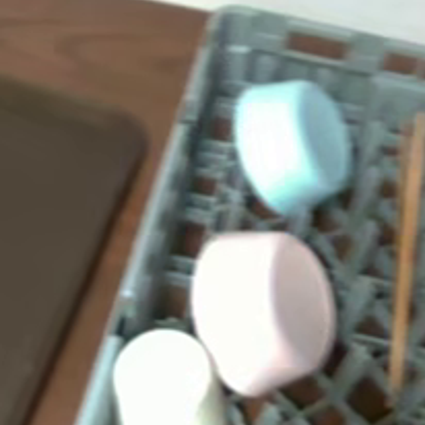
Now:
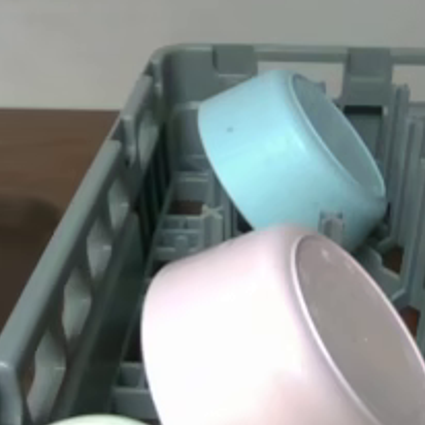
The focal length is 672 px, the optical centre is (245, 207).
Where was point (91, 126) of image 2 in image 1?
[155, 23]
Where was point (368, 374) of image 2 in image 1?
[295, 323]
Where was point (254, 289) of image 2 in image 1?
[250, 283]
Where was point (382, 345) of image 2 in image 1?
[308, 302]
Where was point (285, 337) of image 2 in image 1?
[260, 310]
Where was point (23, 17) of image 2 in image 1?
out of view
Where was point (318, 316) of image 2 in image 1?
[277, 299]
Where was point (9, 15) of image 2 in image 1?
out of view
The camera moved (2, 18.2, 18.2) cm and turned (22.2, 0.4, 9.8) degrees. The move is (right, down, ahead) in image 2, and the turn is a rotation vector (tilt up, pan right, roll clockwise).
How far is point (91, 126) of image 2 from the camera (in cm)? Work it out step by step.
Match in image 1: (155, 23)
Lens distortion: small
Without the rotation = (155, 23) rotated by (-22.2, -0.4, -9.8) degrees = (145, 305)
Disparity in y = 305 - 126 = 179 px
Pixels from centre = 305 - 207 = 98 px
Depth = (focal length × move down - pixels from centre × move ahead) / disparity = (672 × 18.2 - 98 × 18.2) / 179 = (12230.4 - 1783.6) / 179 = 10446.8 / 179 = 58.4 cm
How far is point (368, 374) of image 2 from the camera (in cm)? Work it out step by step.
Match in image 1: (295, 323)
Lens distortion: small
Without the rotation = (295, 323) rotated by (-22.2, -0.4, -9.8) degrees = (345, 613)
Disparity in y = 613 - 374 = 239 px
Pixels from centre = 613 - 207 = 406 px
Depth = (focal length × move down - pixels from centre × move ahead) / disparity = (672 × 18.2 - 406 × 18.2) / 239 = (12230.4 - 7389.2) / 239 = 4841.2 / 239 = 20.3 cm
